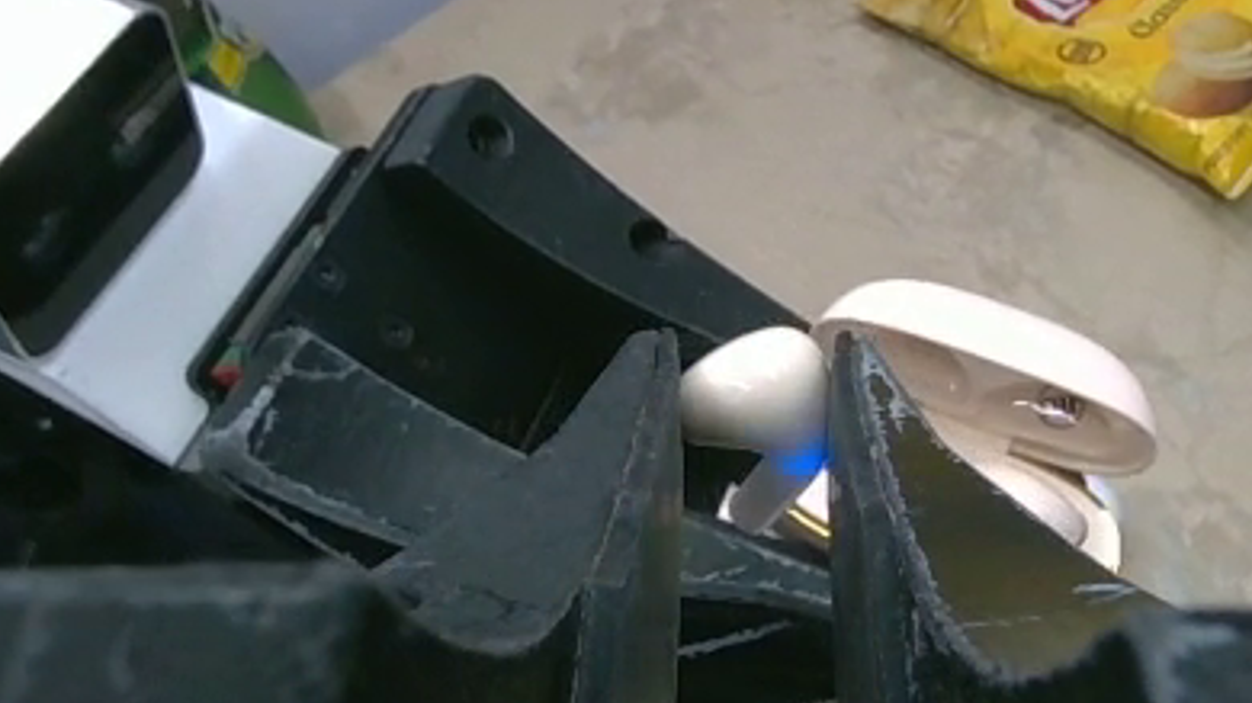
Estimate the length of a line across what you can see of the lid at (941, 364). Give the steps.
Physical size: about 5.0 cm
Edge pixels: (823, 321), (1154, 443)
Size in the image = sqrt((1154 - 823)^2 + (443 - 321)^2) = 353 px
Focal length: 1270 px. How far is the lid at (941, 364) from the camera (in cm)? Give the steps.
Depth = focal length * physical size / size in the image = 1270 * 5.0 / 353 = 18.0 cm
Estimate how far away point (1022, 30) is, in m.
0.671
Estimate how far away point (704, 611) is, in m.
0.190
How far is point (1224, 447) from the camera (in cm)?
54.0
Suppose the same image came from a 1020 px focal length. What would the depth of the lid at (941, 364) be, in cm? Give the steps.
Depth = focal length * physical size / size in the image = 1020 * 5.0 / 353 = 14.4 cm
